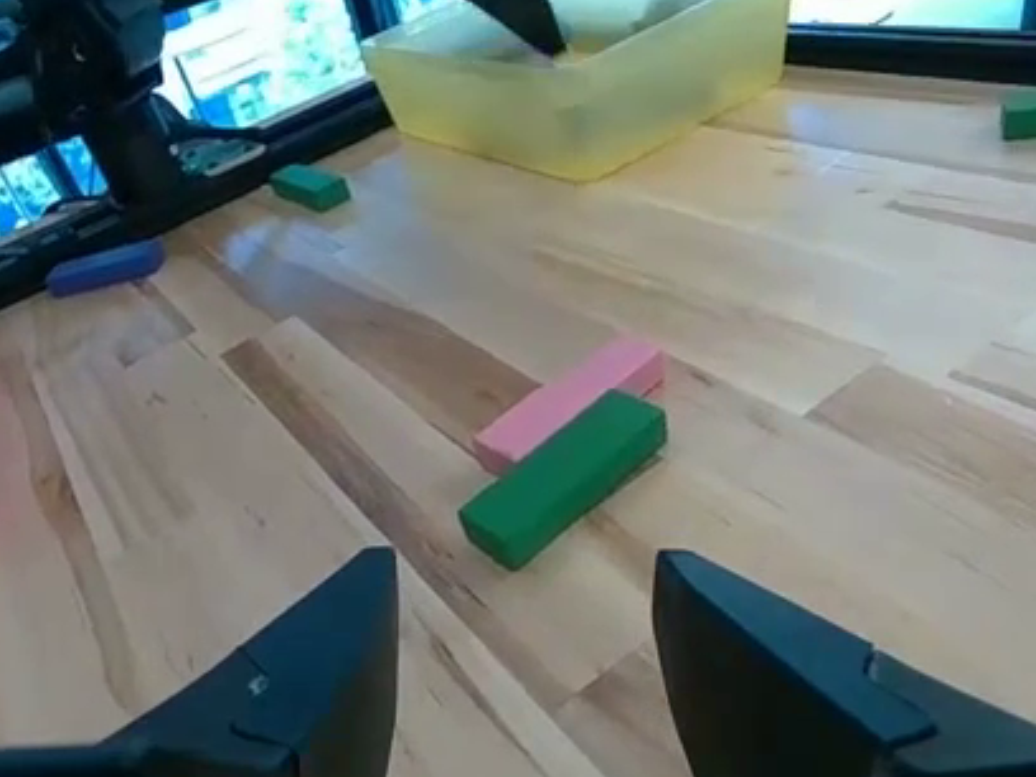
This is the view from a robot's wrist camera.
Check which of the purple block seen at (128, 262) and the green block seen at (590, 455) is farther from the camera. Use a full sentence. Of the purple block seen at (128, 262) and the green block seen at (590, 455), the one sitting further away is the purple block.
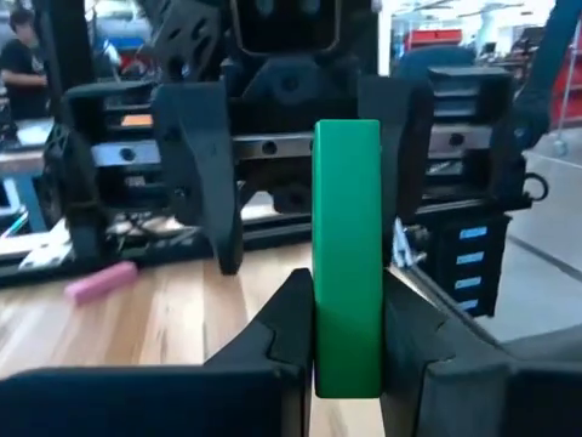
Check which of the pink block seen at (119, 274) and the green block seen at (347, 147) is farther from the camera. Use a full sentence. Of the pink block seen at (119, 274) and the green block seen at (347, 147), the one sitting further away is the pink block.
